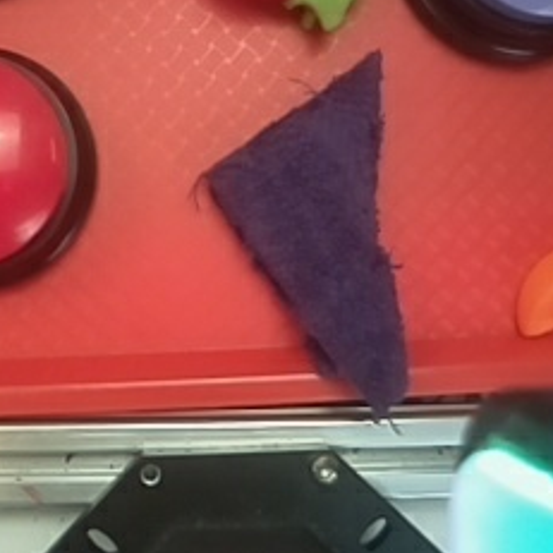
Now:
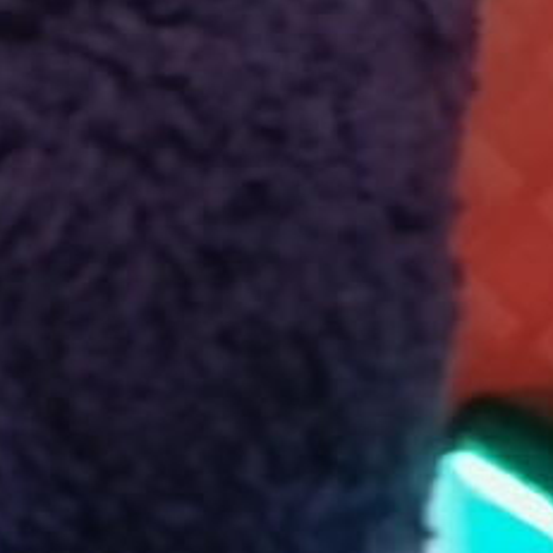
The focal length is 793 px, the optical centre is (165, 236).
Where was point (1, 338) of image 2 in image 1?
[291, 236]
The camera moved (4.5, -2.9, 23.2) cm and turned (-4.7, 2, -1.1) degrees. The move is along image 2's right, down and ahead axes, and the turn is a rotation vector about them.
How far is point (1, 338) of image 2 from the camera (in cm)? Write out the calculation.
Same point in image 1: (291, 236)
Lens distortion: small
Without the rotation = (291, 236) rotated by (4.7, -2, 1.1) degrees = (264, 173)
Shift in x = 264 - 1 = 263 px
Pixels from centre = 264 - 165 = 99 px
Depth = (focal length * move right - pixels from centre * move ahead) / shift = (793 * 4.5 - 99 * 23.2) / 263 = (3568.5 - 2296.8) / 263 = 1271.7 / 263 = 4.8 cm
